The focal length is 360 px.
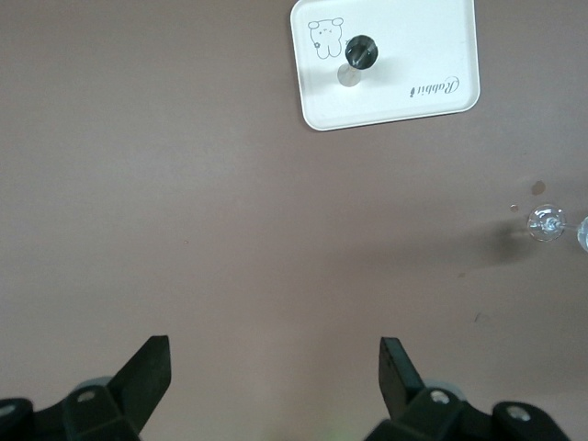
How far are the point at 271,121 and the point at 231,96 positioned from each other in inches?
3.23

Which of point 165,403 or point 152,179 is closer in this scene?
point 152,179

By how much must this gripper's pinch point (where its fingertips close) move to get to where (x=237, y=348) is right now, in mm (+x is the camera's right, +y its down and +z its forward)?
(-104, 176, 517)

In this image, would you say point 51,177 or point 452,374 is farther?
point 452,374

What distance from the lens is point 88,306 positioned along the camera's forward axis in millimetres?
669

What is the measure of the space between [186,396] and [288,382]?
20.1cm

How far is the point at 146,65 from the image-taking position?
2.005 feet

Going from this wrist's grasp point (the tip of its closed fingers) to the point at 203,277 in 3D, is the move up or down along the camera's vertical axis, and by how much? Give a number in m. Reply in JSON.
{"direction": "down", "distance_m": 0.035}

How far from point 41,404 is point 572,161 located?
1.106 m

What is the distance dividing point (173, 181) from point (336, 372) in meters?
0.475

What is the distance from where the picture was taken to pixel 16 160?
63.2cm

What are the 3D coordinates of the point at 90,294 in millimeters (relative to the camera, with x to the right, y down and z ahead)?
(-389, 132, 666)

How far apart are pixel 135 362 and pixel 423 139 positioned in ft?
2.007

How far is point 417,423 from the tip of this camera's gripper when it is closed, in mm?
84

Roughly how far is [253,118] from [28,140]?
40.2 cm

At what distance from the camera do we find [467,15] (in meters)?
0.601

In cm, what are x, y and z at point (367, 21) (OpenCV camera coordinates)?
(11.9, -34.6, 60.2)

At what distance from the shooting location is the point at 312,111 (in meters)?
0.620

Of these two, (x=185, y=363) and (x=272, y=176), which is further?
(x=185, y=363)

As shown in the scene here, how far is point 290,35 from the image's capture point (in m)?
0.606

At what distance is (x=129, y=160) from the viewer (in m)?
0.633

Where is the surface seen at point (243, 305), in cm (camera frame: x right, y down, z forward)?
(-10.1, 15.2, 67.0)

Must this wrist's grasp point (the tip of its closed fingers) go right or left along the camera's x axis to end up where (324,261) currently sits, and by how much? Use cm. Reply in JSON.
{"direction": "right", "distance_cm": 6.2}

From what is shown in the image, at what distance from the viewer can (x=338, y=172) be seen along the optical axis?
638 millimetres

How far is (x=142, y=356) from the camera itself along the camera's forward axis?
13.1cm
